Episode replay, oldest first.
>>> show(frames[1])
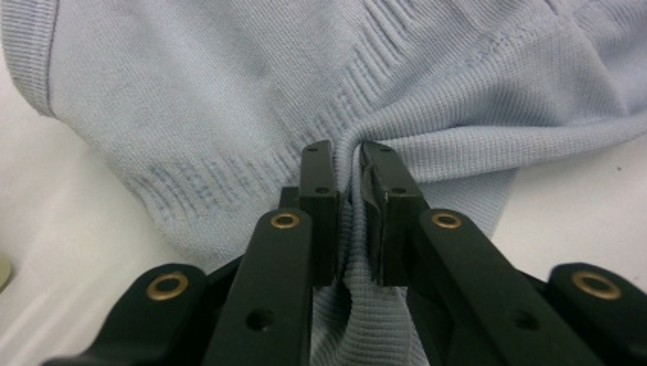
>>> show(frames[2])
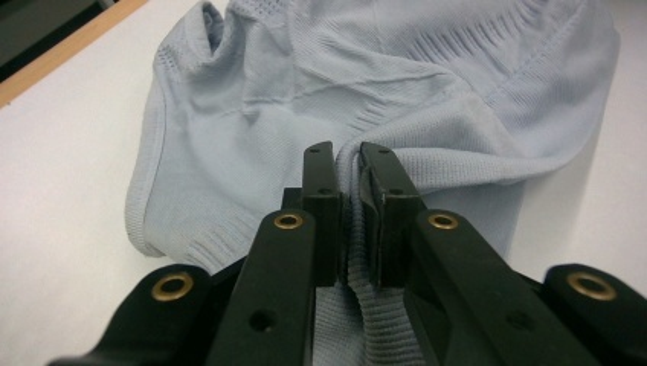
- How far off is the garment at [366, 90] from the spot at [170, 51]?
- 12.6 centimeters
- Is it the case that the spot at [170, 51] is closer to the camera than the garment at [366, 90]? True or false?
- false
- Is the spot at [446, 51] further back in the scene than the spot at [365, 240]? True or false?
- true
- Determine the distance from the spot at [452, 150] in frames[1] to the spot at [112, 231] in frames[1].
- 11.6 centimeters
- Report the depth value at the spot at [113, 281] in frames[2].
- 17.5 centimeters
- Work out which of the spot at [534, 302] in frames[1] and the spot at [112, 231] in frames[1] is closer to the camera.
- the spot at [534, 302] in frames[1]
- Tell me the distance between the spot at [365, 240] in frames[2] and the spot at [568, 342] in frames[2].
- 5.4 centimeters
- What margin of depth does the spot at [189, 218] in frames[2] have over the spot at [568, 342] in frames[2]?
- 9.2 centimeters
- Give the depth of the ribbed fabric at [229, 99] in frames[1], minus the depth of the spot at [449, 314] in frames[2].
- 6.4 centimeters
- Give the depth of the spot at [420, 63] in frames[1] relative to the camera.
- 12.5 centimeters
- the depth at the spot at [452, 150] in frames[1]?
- 11.1 centimeters
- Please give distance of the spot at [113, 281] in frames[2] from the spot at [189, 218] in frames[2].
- 7.6 centimeters
